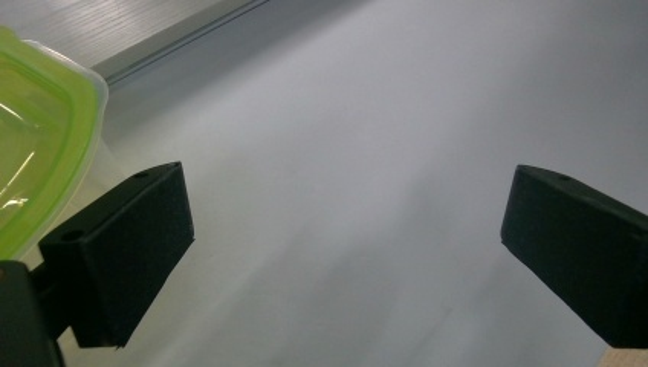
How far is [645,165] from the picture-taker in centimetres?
15.4

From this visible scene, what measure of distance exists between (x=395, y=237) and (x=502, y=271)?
43 millimetres

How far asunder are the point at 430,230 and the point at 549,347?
57 millimetres

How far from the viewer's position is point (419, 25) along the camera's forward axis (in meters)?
0.21

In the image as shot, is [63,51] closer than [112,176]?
No

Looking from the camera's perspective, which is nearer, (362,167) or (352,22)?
(362,167)

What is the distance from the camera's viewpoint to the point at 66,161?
87mm

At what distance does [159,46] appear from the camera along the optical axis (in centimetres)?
19.3

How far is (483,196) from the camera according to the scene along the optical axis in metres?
0.15

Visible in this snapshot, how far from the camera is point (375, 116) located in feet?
0.57

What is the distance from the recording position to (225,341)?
0.390 feet

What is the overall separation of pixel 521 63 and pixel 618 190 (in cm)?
8.7

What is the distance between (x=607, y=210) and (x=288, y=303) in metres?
0.10

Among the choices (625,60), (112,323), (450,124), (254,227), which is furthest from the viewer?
(625,60)

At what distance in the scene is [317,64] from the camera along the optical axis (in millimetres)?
195

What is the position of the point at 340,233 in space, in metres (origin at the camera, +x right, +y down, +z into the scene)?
(0.007, 0.021, 0.140)

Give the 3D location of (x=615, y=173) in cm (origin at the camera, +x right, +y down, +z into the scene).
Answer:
(13.5, -0.5, 15.3)
